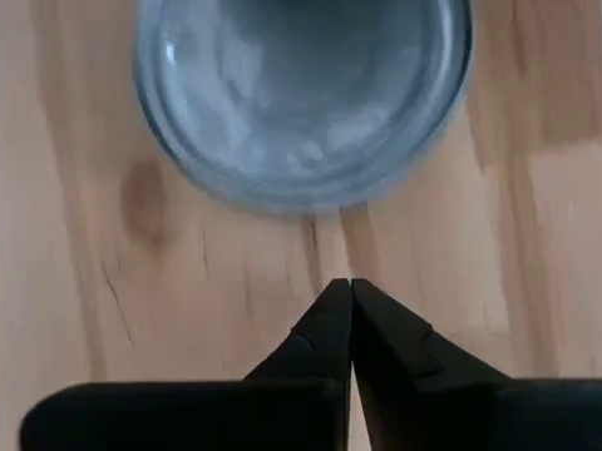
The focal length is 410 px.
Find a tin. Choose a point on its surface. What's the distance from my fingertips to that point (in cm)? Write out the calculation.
Where the fingertips would meet: at (355, 295), depth: about 10.9 cm
Tin: at (301, 100), depth: about 12.1 cm
Ahead = object depth - fingertip depth = 12.1 - 10.9 = 1.2 cm
Right of the fingertips: about -1.5 cm
Down from the fingertips: about -5.6 cm
Total distance = sqrt(ahead^2 + right^2 + down^2) = sqrt(1.2^2 + (-1.5)^2 + (-5.6)^2) = 5.9 cm
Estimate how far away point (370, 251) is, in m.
0.12
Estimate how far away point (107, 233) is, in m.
0.14
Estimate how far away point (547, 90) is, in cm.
11.9
